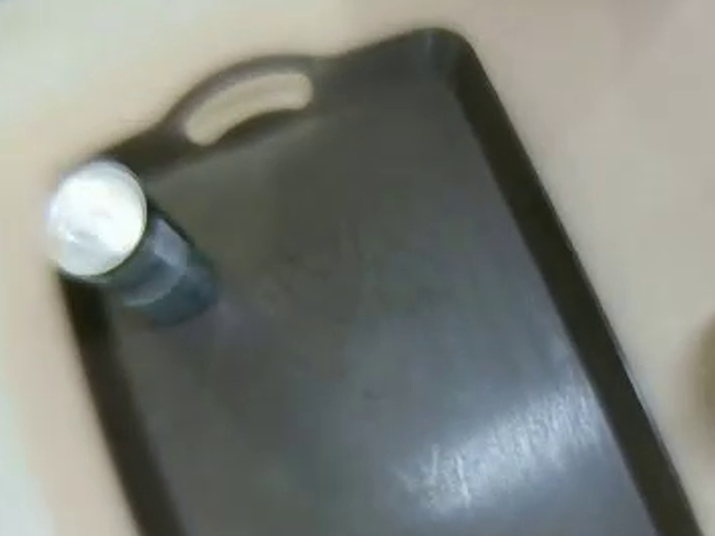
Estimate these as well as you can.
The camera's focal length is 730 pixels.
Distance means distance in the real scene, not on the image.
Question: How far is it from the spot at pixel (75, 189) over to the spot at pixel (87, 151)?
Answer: 146 mm.

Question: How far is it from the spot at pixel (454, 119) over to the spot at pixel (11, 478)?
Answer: 336 mm.

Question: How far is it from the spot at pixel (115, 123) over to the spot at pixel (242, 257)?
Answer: 127 mm.

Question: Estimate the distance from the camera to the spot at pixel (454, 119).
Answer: 413 mm.

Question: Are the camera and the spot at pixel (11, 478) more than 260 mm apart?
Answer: Yep.

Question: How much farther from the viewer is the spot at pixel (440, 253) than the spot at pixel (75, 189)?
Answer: 94 mm.

